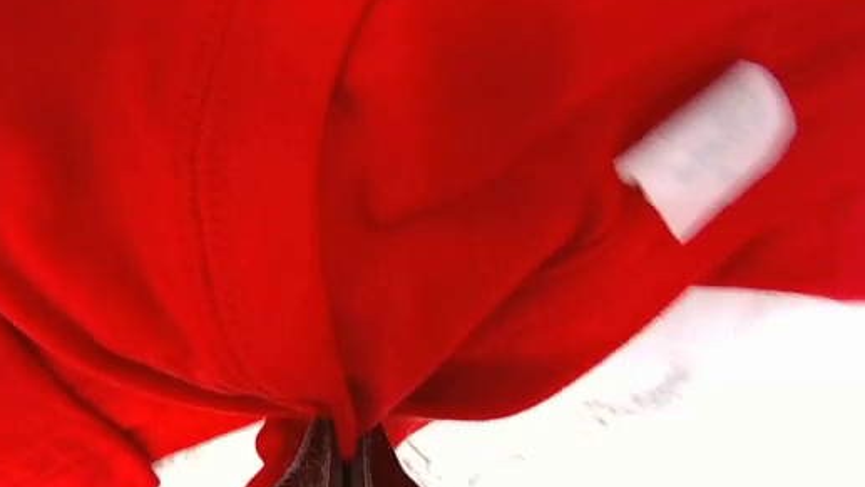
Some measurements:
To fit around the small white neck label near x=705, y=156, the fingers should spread 2.0 cm.
